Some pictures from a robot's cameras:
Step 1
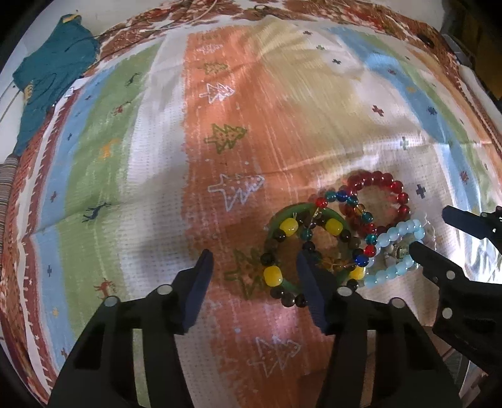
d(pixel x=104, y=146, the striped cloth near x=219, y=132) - 15.2cm.
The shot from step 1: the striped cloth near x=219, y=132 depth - 17.9cm.
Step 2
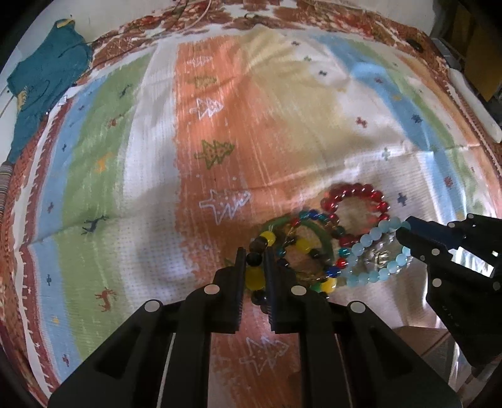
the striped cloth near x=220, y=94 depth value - 22.1cm.
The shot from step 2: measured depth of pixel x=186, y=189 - 17.2cm.
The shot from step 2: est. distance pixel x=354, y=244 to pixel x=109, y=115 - 36.9cm.
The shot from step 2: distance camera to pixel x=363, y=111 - 21.5cm.
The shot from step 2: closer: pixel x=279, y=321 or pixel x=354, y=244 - Pixel x=279, y=321.
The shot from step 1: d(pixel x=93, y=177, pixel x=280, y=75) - 26.2cm.
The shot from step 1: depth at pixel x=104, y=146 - 17.7cm.
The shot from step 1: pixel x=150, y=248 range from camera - 13.4cm.
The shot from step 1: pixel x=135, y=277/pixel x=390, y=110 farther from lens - Pixel x=390, y=110.
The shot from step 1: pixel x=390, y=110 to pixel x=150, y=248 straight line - 31.1cm.
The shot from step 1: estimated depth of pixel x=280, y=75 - 20.6cm.
